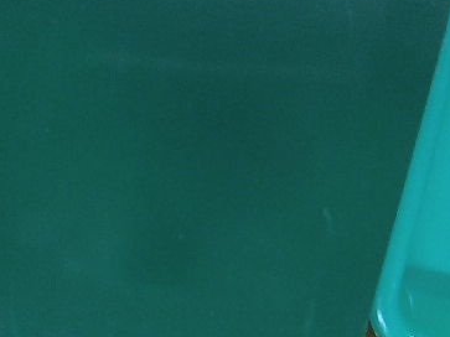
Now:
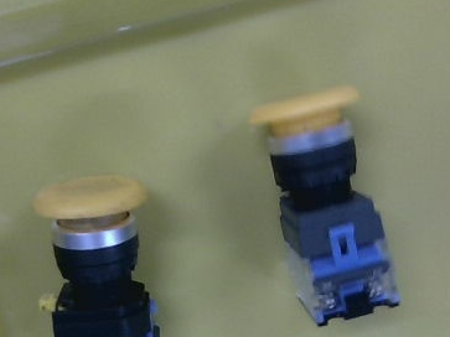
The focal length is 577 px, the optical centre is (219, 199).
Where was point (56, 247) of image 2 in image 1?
out of view
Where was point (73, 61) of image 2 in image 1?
out of view
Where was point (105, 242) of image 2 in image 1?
out of view
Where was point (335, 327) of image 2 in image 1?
out of view
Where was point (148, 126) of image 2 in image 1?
out of view
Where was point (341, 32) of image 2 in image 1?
out of view
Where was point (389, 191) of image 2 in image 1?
out of view
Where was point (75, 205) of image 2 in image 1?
out of view
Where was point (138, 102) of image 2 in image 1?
out of view
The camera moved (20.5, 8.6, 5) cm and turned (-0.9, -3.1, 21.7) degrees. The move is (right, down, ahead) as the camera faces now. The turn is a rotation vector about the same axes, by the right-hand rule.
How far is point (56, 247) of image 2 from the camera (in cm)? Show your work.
Same point in image 1: out of view, so can't triangulate
Depth by eye ≈ 19.0 cm
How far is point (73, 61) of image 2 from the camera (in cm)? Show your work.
Same point in image 1: out of view, so can't triangulate
Depth by eye ≈ 20.5 cm
